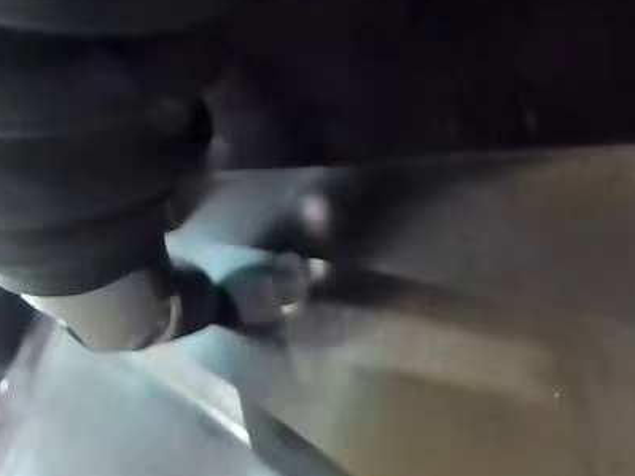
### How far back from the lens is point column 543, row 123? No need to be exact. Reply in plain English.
Point column 543, row 123 sits 0.07 m from the camera.

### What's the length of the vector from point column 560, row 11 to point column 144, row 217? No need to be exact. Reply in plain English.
Going straight from point column 560, row 11 to point column 144, row 217 covers 0.07 m.

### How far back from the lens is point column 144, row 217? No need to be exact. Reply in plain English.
The distance from the camera to point column 144, row 217 is 0.07 m.

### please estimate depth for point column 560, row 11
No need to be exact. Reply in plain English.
Point column 560, row 11 sits 0.07 m from the camera.

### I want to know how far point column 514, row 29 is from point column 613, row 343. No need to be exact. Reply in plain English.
A straight line from point column 514, row 29 to point column 613, row 343 would be 0.05 m long.

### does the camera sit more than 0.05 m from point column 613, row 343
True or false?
true

